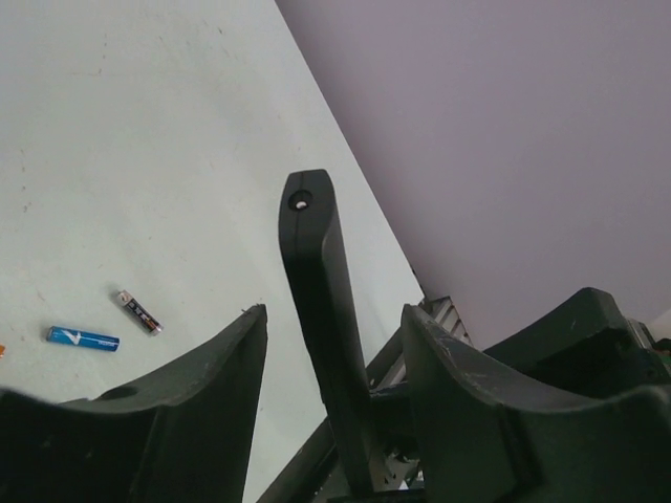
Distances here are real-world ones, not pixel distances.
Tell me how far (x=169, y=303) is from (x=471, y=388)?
1.018 feet

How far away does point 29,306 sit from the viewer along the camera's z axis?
0.871ft

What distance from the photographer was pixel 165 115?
40.4 centimetres

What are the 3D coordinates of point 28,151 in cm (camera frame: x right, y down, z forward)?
(-22.8, -7.6, 29.7)

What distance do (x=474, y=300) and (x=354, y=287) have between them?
11.25 inches

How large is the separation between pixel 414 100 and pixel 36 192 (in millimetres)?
543

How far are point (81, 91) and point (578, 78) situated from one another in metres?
0.59

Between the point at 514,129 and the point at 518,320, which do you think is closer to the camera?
the point at 514,129

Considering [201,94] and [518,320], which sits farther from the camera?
[518,320]

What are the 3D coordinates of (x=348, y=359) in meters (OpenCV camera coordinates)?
(0.003, 0.029, 0.113)

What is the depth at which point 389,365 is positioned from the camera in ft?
1.82

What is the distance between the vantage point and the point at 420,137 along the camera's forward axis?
677 millimetres

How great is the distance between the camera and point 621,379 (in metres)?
0.14

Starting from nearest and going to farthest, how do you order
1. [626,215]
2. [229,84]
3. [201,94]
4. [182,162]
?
1. [182,162]
2. [201,94]
3. [229,84]
4. [626,215]

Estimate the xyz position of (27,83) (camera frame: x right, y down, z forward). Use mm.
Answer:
(-240, -132, 313)

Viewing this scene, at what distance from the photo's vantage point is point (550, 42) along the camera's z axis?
0.55 meters

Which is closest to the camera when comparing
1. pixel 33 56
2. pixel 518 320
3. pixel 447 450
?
pixel 447 450

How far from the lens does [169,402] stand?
0.07m

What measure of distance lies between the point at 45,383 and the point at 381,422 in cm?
21.6

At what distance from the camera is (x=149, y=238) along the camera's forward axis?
34.6cm

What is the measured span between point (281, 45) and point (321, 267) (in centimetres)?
62.6

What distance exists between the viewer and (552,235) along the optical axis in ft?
2.06

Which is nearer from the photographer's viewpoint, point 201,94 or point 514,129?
point 201,94
